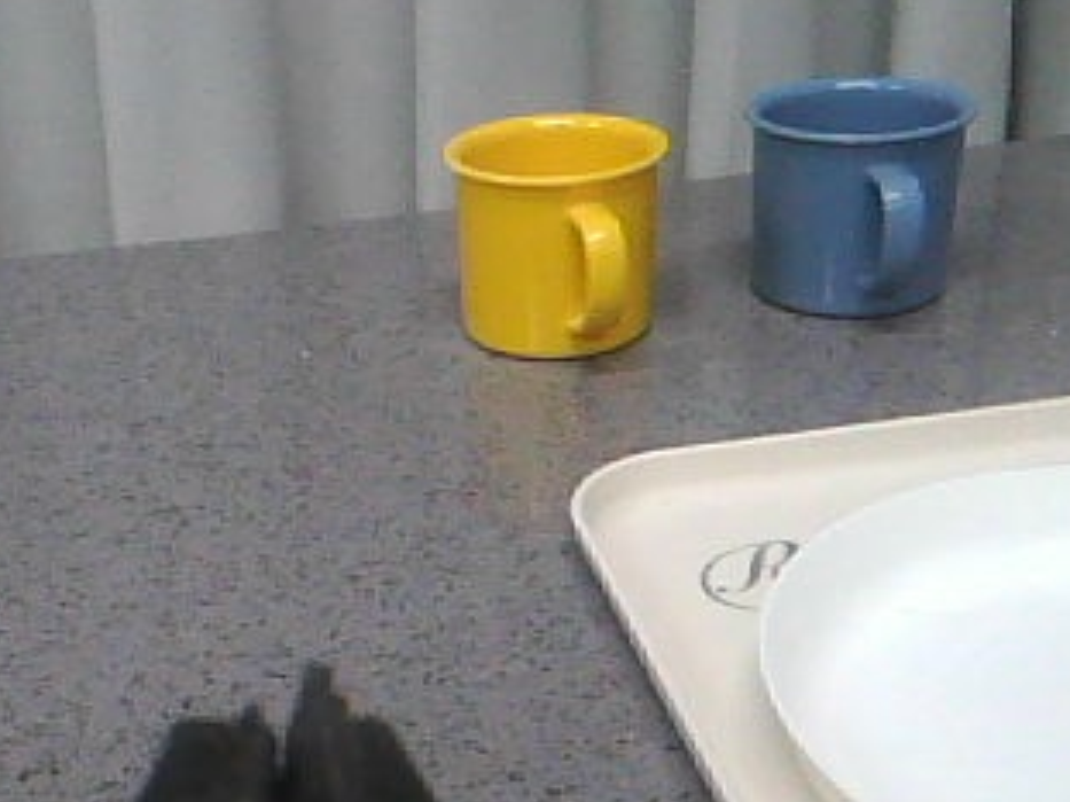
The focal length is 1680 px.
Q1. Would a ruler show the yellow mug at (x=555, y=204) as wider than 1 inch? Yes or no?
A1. Yes

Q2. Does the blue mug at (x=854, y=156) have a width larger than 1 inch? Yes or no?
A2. Yes

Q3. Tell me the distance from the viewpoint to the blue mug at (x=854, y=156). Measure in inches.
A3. Measured from the camera, the blue mug at (x=854, y=156) is 22.2 inches away.

